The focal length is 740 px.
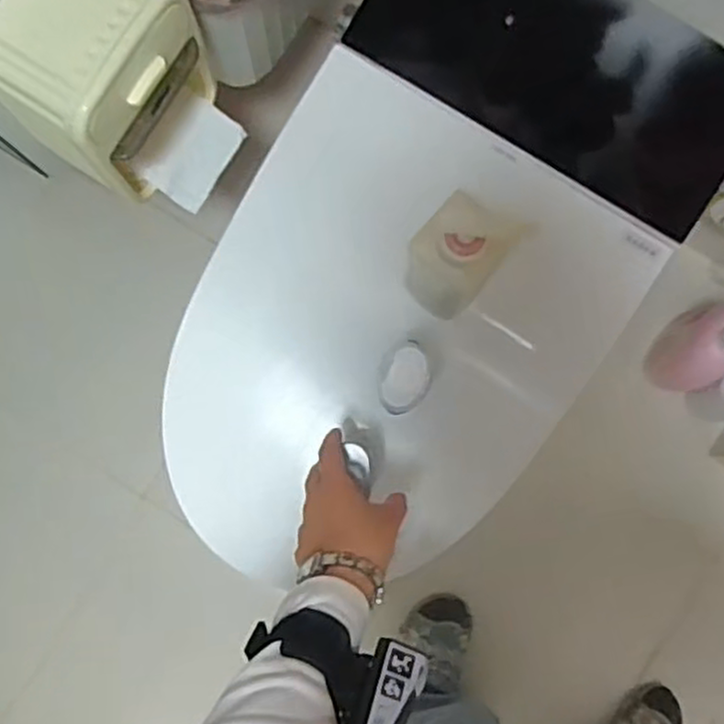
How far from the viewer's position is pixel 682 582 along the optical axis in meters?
1.16

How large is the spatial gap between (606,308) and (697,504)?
0.60 meters

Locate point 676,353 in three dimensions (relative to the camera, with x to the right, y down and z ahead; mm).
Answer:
(450, -11, 1059)

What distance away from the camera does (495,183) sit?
28.00 inches

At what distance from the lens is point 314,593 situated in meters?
0.45

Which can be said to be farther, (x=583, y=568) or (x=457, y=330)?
(x=583, y=568)

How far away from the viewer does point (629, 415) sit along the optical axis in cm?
118.4

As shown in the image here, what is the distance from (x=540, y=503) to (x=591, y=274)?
62.7 centimetres

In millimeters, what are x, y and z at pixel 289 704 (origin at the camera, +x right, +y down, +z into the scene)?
(-38, 181, 380)

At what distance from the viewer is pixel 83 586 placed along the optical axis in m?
1.20

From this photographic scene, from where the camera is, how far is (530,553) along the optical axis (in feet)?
4.08

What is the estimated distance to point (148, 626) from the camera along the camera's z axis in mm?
1222

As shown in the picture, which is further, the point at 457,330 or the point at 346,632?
the point at 457,330

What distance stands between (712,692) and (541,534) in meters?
0.35

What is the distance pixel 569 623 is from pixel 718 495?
12.50 inches

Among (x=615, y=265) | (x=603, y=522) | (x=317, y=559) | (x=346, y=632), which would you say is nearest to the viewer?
(x=346, y=632)

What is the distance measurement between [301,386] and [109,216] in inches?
31.93

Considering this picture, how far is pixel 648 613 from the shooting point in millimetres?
1176

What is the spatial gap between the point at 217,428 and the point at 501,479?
284mm

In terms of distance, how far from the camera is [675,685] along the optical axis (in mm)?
1153

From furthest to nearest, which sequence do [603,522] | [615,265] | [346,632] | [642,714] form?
[603,522], [642,714], [615,265], [346,632]

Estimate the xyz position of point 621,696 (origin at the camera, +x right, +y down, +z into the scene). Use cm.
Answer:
(41.5, 53.5, 115.8)

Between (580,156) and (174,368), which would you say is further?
(580,156)
